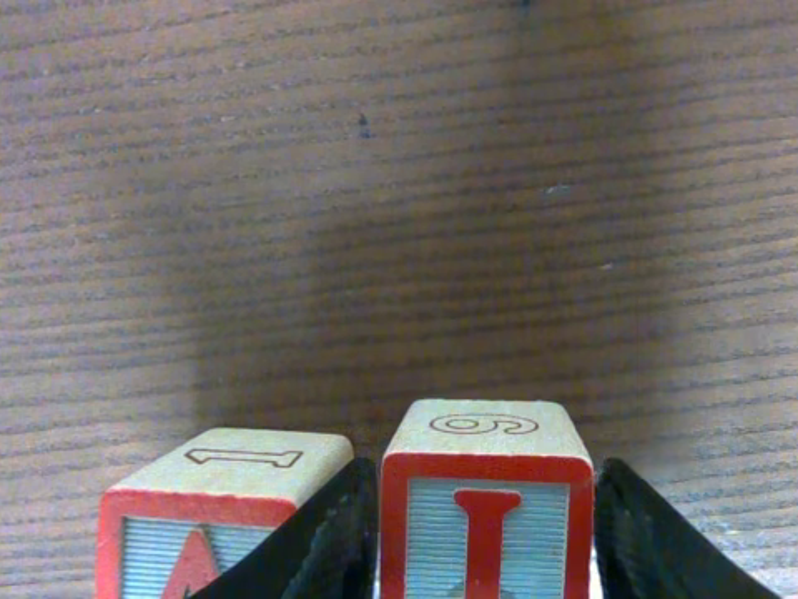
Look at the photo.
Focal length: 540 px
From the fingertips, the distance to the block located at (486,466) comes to 2.3 centimeters.
